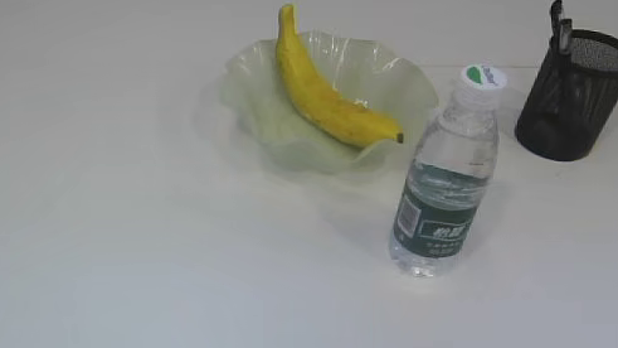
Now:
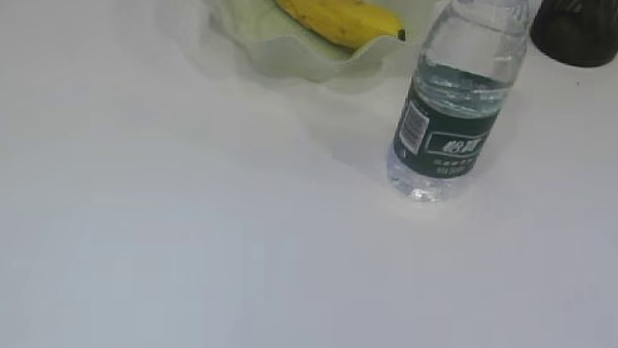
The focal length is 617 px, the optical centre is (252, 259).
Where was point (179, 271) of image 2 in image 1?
[212, 336]
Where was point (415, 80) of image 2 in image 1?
[409, 178]
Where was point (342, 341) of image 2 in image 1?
out of view
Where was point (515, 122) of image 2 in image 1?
[501, 209]
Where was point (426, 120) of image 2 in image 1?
[418, 211]
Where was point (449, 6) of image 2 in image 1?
[437, 120]
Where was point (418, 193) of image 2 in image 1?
[416, 270]
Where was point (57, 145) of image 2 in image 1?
[110, 229]
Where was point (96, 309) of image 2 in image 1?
out of view
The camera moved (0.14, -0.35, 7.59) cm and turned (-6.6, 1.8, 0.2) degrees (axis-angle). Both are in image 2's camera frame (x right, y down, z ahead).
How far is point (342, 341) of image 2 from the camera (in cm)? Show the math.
In image 1: out of view, so can't triangulate
Depth ≈ 37.8 cm
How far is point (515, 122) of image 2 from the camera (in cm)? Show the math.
In image 1: (501, 209)
Lens distortion: small
Without the rotation = (501, 209) rotated by (6.6, -1.8, -0.2) degrees = (482, 137)
Parallax in x = 482 - 515 = -33 px
Pixels from centre = 482 - 252 = 230 px
Depth = (focal length · move right - pixels from centre · move ahead) / parallax = (617 · 0.14 - 230 · 7.59) / (-33) = (86.38 - 1745.7) / (-33) = -1659.32 / (-33) = 50.3 cm
